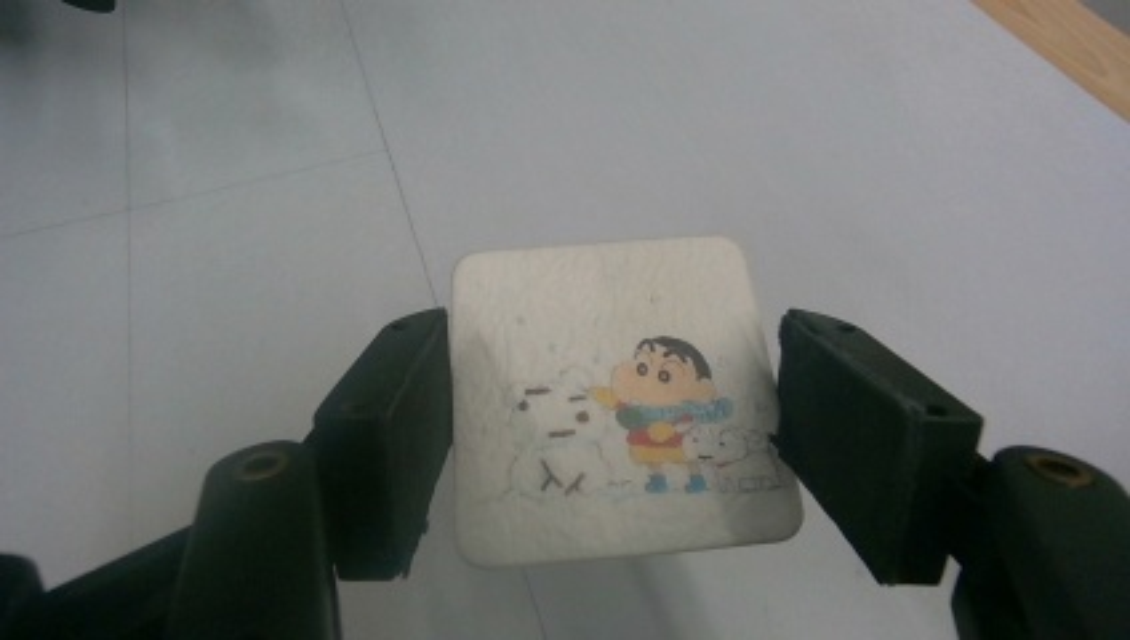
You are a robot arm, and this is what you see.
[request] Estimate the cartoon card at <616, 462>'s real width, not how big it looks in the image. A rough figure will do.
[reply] 5 centimeters
